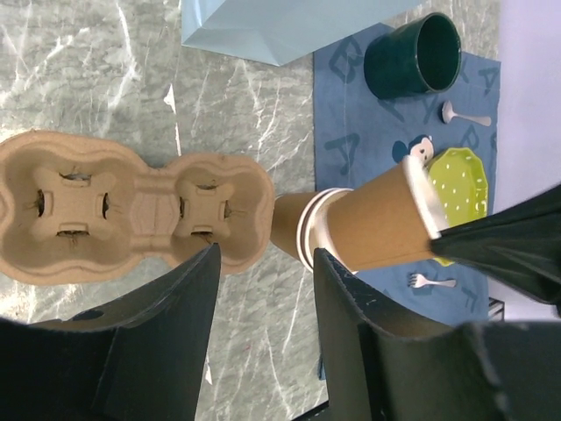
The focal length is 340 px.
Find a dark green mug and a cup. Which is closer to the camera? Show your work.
Dark green mug: pixel (414, 60), depth ≈ 38.3 cm
Cup: pixel (384, 224), depth ≈ 26.1 cm
Comparison: 26.1 < 38.3
Closer: cup
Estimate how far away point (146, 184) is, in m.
0.27
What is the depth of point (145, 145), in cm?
32.3
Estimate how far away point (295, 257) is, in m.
0.33
